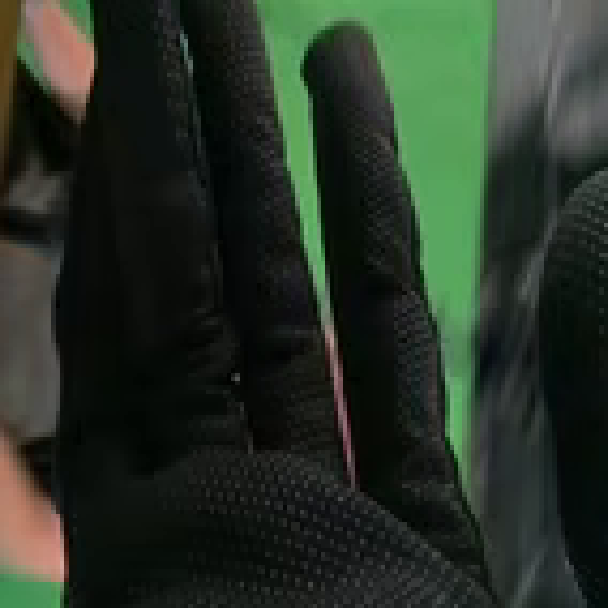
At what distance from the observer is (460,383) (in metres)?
1.52

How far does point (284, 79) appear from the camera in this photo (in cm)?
124.8

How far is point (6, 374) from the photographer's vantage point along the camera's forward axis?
66.5cm

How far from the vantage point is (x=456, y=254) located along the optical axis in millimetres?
1484
